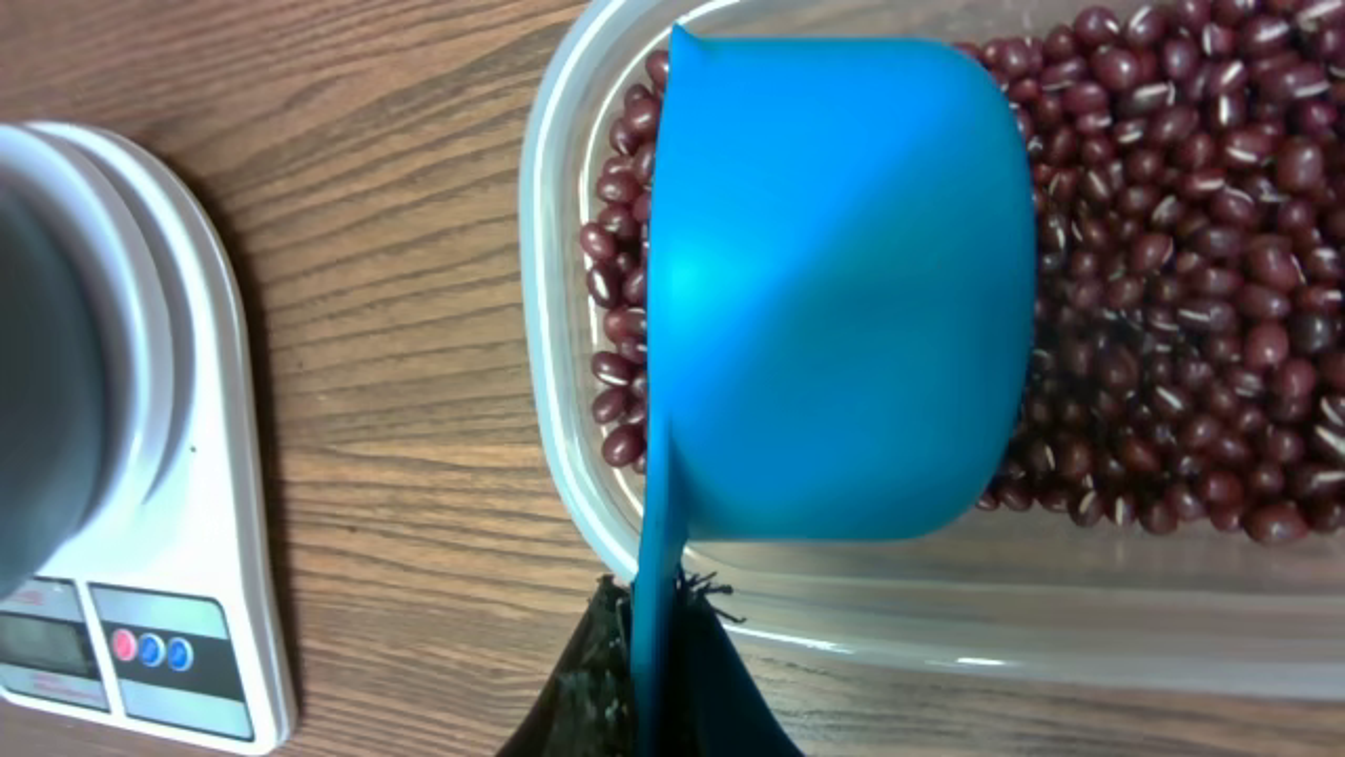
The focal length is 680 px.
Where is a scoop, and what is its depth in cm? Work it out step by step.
Pixel: (843, 232)
Endpoints: (653, 390), (1016, 409)
Size in pixels = sqrt((1016 - 653)^2 + (409 - 390)^2) = 363 px
Physical size: about 4.7 cm
Depth = focal length * physical size / size in pixels = 680 * 4.7 / 363 = 8.8 cm
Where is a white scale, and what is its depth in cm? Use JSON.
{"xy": [141, 642], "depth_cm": 24.3}
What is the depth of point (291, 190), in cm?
22.5
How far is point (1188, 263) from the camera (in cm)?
10.6
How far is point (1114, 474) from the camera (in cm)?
11.2
